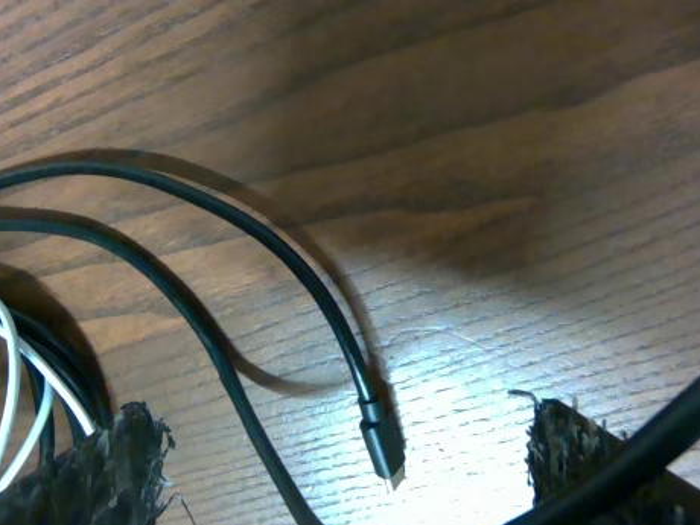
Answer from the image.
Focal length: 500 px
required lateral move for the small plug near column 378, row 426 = right
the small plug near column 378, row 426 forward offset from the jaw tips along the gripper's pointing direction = 39 mm
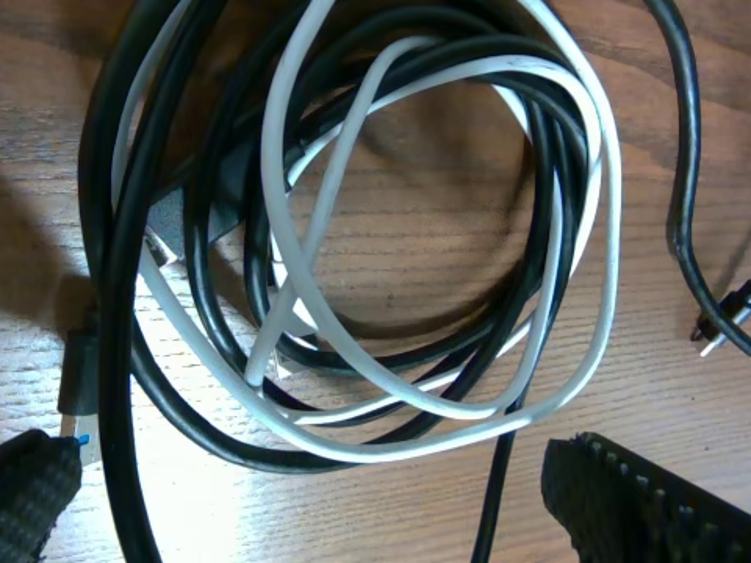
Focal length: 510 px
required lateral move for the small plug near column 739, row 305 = right
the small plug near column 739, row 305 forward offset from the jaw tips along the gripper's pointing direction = 88 mm
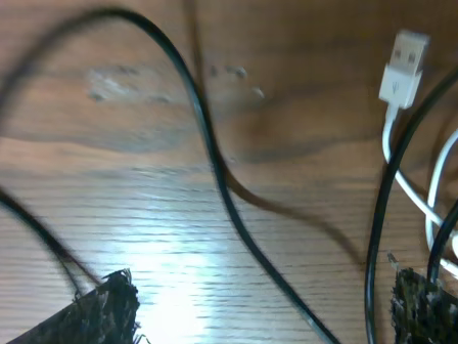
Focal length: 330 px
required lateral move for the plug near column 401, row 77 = right
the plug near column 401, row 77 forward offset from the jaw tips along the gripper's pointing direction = 63 mm
